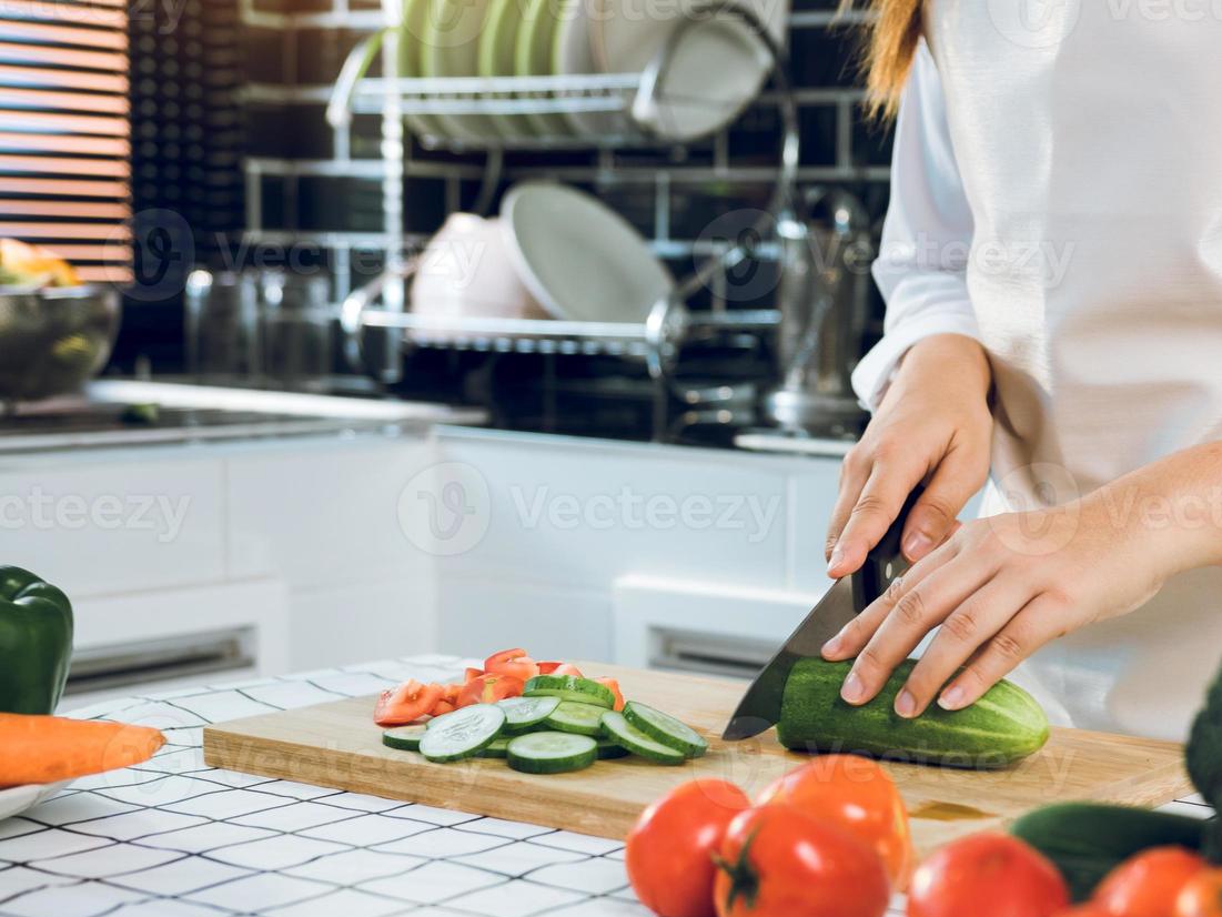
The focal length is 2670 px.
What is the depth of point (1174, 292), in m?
1.495
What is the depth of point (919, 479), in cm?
151.2
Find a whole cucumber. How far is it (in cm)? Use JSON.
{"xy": [908, 736], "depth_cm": 140.0}
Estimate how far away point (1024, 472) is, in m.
1.612
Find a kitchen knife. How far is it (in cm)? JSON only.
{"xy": [819, 628], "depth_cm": 146.2}
